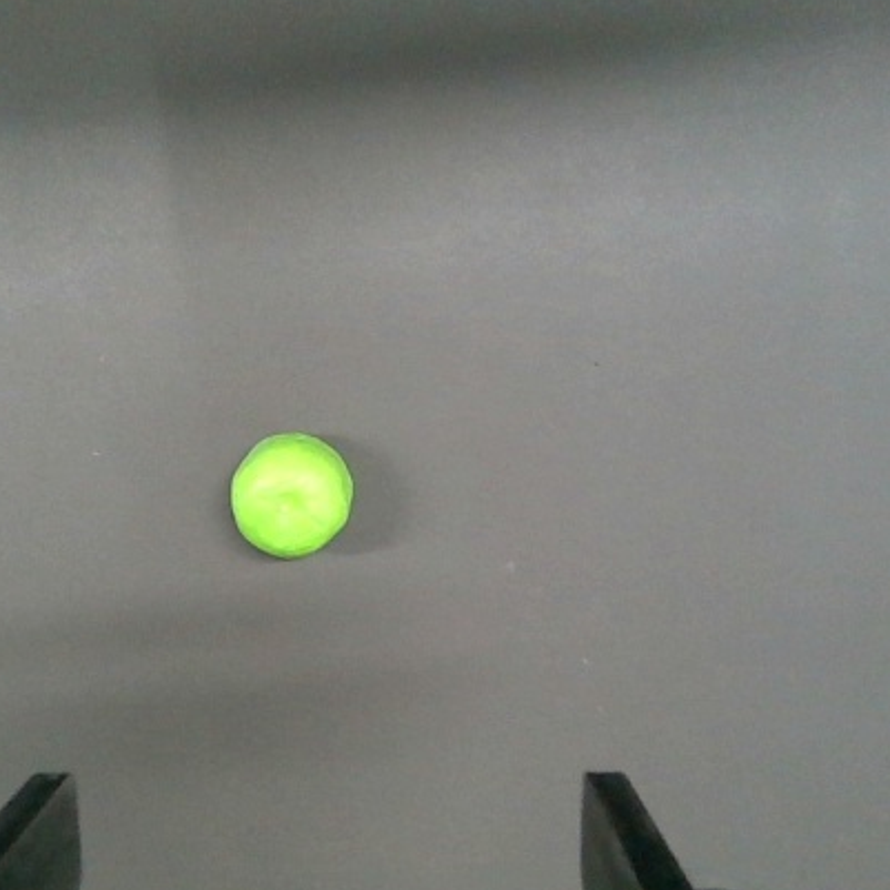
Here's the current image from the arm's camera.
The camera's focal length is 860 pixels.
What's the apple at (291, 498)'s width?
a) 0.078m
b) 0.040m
a)
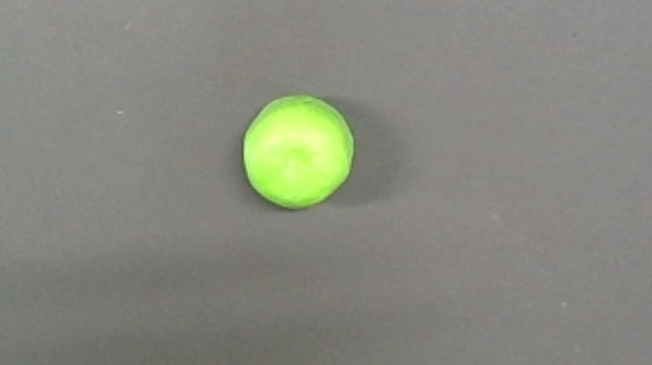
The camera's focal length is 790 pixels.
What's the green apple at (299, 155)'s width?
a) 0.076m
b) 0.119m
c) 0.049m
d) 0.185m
a)
